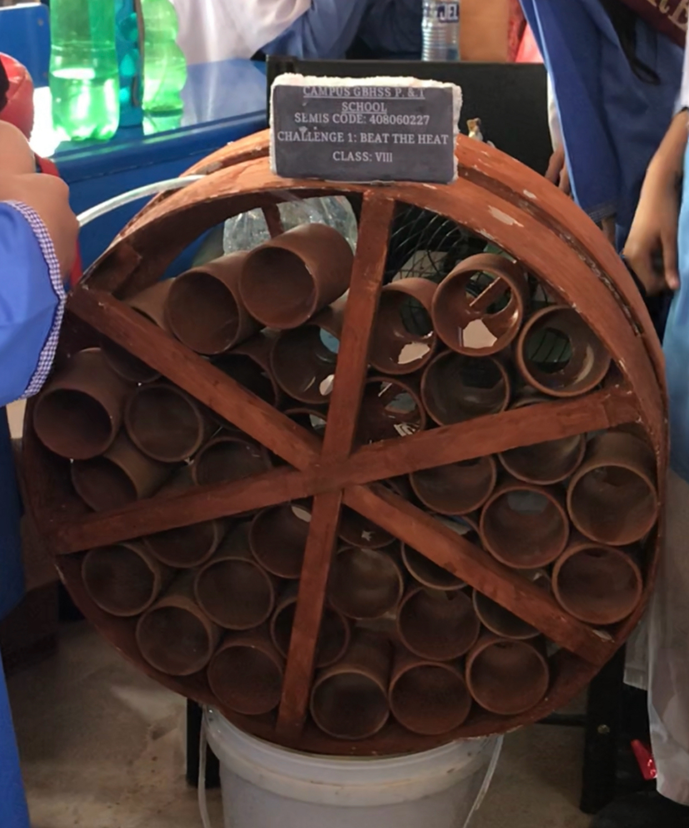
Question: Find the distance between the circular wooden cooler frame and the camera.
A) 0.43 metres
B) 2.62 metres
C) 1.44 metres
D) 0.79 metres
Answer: C

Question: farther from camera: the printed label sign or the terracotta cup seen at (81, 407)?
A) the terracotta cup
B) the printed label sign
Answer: A

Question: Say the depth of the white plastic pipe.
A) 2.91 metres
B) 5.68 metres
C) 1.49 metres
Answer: C

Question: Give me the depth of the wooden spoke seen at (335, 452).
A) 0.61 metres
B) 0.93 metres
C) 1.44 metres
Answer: C

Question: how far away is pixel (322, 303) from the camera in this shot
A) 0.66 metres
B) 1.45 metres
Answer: B

